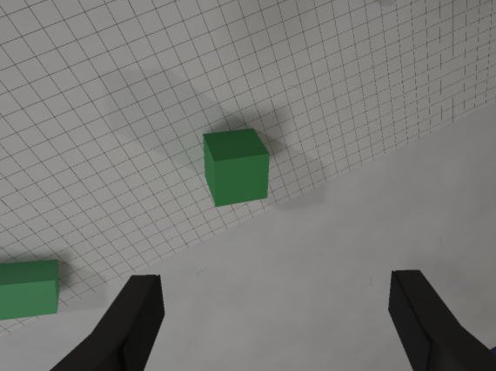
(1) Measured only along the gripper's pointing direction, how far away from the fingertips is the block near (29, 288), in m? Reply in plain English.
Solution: The forward offset of the block near (29, 288) from the gripper's fingertips along the gripper's axis is 0.085 meters.
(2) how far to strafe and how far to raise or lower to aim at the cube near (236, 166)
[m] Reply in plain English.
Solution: The lateral and vertical move bringing the gripper in line with the cube near (236, 166) is 0.021 meters to the left and 0.012 meters up.
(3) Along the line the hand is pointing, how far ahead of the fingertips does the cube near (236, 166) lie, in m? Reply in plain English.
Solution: Along the gripper's pointing direction, the cube near (236, 166) lies ahead of the fingertips by 0.093 meters.
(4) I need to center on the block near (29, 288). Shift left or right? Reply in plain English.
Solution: Aligning the TCP with the block near (29, 288) requires a shift to the left.
